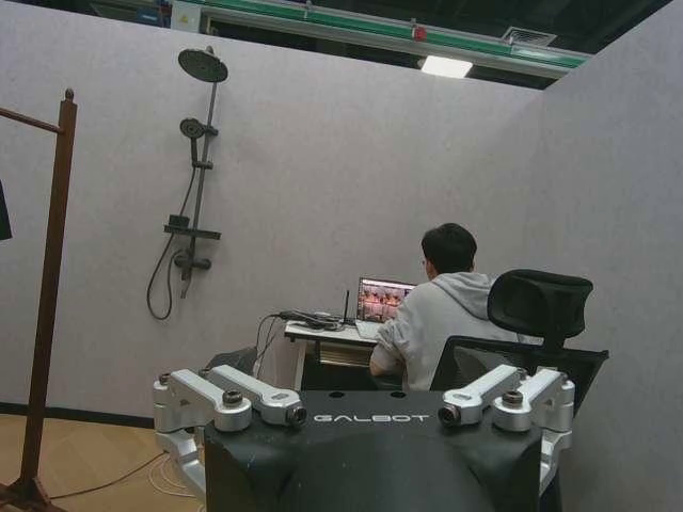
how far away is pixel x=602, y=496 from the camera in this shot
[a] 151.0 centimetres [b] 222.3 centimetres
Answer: [a]
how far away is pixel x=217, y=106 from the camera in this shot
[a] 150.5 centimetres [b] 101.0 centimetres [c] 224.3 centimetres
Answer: [c]
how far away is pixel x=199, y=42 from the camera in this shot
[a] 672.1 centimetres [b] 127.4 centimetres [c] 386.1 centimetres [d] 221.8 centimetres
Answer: [d]
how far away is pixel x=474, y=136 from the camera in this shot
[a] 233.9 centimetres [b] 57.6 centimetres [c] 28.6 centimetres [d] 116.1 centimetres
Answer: [a]
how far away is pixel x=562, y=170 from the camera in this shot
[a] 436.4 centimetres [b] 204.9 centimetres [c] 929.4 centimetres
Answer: [b]
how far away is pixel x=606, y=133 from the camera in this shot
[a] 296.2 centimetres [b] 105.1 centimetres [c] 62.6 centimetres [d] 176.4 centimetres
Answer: [d]
